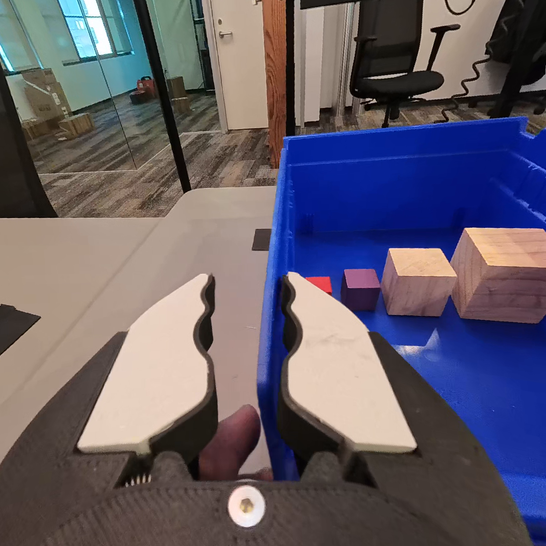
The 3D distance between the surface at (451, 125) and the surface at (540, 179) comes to 3.4 inches.
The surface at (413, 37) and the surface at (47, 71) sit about 206.5 inches from each other.
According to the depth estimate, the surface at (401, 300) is 9.2 inches from the camera.
